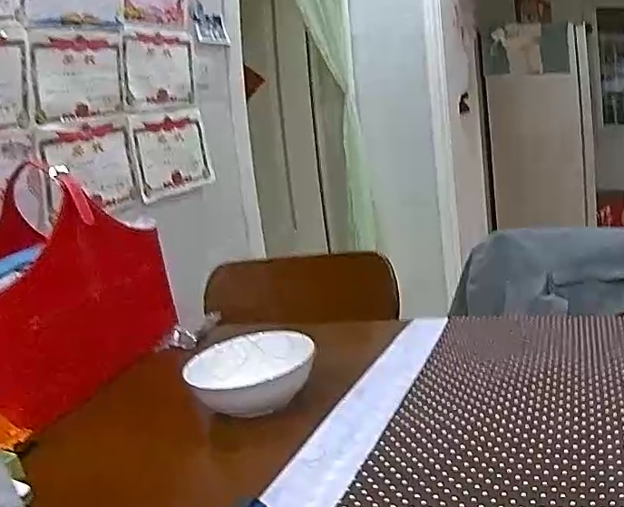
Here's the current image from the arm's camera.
Operator: What depth would a depth sensor at the camera report for the point at <363, 93>? In feet, please. Return JSON.
Robot: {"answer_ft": 8.0}
Operator: At what distance from the camera does the point at <130, 38> appear? In feet, please. Return JSON.
Robot: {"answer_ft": 4.0}
Operator: Looking at this photo, what's the depth of the point at <378, 451>? In feet, please. Return JSON.
Robot: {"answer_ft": 1.7}
Operator: how far away is the point at <181, 63> from the camera in this shot
In feet, please. Return JSON.
Robot: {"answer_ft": 4.6}
